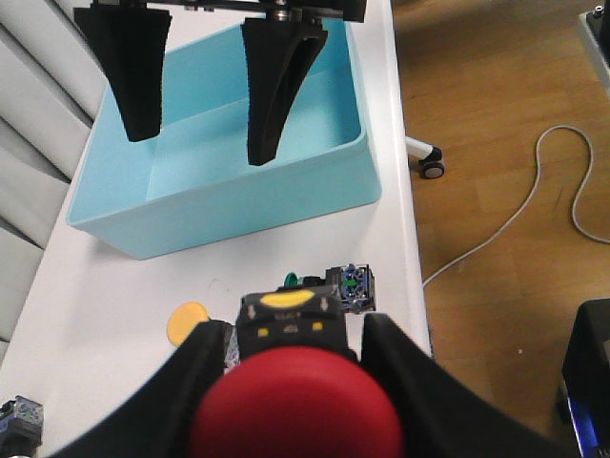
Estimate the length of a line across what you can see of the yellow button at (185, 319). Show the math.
Real span ≈ 3.5 cm
Edge pixels: (168, 335), (202, 305)
Apparent span = sqrt((202 - 168)^2 + (335 - 305)^2) = 45 px
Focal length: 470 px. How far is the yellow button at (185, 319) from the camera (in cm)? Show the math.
Distance = focal length * real span / apparent span = 470 * 3.5 / 45 = 36.6 cm
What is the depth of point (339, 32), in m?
0.560
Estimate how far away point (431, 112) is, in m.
1.403
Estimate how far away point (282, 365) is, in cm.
7.9
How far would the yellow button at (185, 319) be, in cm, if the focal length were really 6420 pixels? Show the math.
Distance = focal length * real span / apparent span = 6420 * 3.5 / 45 = 499.3 cm
